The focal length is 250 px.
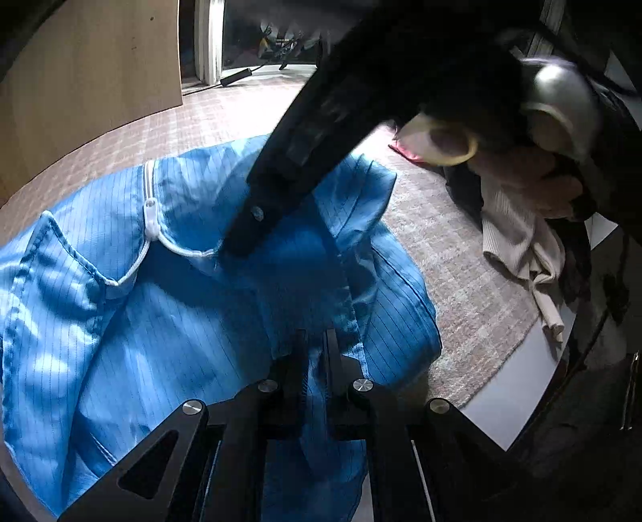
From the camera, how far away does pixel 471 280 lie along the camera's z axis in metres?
0.177

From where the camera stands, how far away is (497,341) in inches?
5.99

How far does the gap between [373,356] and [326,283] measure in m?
0.042

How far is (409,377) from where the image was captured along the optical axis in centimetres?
11.3

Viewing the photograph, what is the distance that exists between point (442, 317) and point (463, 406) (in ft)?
0.217

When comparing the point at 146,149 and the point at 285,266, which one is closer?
the point at 285,266

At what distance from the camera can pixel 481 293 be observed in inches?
6.80

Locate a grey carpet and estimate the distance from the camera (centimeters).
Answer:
(449, 273), 17.7 centimeters

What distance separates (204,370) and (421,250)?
0.562 ft

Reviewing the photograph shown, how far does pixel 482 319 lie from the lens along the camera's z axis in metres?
0.160

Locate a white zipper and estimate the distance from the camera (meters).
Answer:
(151, 209), 0.117 meters

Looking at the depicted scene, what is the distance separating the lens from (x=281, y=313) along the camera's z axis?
0.115 m

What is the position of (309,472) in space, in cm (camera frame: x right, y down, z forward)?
(-0.4, 9.3, 8.6)

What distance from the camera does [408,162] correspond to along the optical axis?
25.8cm

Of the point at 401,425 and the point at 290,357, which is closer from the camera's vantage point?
the point at 401,425

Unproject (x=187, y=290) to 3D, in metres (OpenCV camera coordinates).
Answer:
(-0.072, 0.011, 0.122)

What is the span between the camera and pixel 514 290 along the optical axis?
0.593 feet

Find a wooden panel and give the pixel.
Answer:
(88, 68)

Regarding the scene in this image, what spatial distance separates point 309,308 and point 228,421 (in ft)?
0.215

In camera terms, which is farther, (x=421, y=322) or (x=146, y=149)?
(x=146, y=149)

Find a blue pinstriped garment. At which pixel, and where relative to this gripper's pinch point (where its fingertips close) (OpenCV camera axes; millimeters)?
(161, 313), offset (-87, -11, -15)
